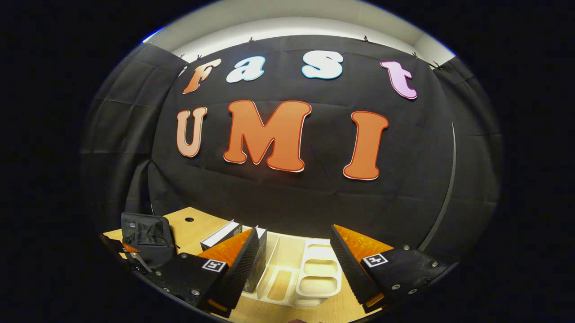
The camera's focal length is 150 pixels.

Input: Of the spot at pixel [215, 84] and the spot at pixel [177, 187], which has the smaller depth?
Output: spot at pixel [215, 84]
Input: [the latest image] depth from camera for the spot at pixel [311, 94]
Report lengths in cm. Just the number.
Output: 50
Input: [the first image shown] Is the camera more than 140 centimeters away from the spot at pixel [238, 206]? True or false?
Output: false
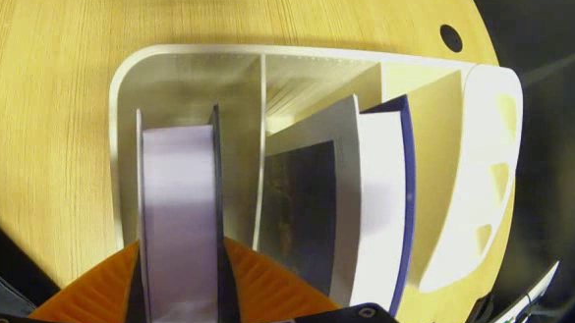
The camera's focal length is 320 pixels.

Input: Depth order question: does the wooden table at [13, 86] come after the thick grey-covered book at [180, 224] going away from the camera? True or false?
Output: true
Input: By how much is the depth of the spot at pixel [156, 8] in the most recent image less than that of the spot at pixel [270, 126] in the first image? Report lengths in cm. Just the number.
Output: 23
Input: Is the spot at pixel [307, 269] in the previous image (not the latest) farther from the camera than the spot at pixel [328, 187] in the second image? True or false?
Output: true
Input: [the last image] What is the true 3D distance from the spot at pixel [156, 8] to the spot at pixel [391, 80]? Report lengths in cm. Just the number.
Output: 28
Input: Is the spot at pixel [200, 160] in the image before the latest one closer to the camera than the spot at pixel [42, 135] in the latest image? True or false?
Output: false
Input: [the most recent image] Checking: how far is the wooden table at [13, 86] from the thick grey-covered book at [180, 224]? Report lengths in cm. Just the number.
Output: 31
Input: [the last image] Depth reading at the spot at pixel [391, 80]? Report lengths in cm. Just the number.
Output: 24
